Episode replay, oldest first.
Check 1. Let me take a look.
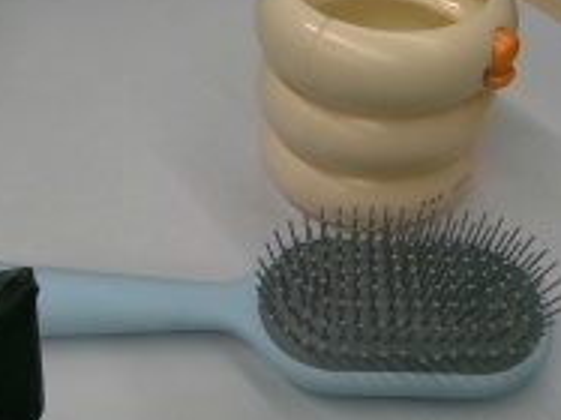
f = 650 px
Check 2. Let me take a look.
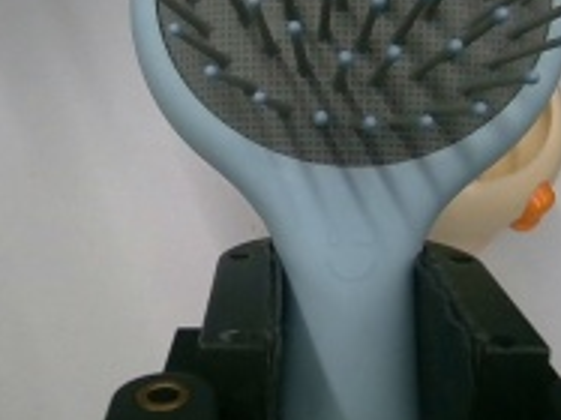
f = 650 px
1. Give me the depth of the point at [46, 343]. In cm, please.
27.3
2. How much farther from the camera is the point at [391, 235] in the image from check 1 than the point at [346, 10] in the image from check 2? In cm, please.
17.7
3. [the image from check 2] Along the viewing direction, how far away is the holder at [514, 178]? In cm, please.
23.0
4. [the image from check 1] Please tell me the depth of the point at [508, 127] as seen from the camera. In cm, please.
34.5
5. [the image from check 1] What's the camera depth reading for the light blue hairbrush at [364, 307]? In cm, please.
24.0
